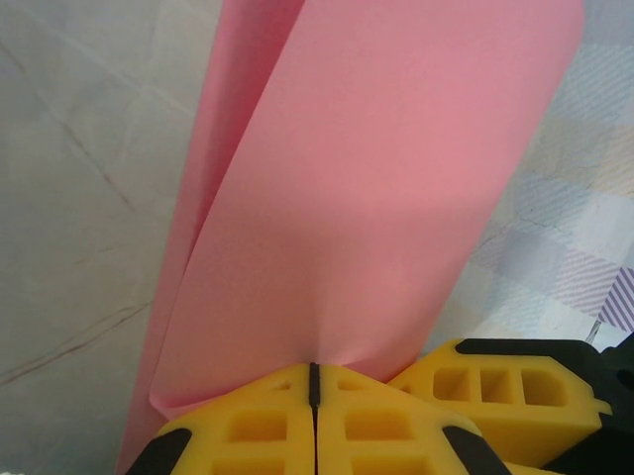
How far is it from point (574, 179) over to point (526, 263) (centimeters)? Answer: approx. 4.8 centimetres
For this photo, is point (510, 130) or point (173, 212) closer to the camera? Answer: point (173, 212)
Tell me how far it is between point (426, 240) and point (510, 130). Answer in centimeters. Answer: approx. 3.6 centimetres
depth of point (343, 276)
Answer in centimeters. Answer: approx. 8.7 centimetres
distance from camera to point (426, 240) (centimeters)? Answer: approx. 10.4 centimetres
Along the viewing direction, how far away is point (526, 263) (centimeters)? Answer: approx. 18.7 centimetres
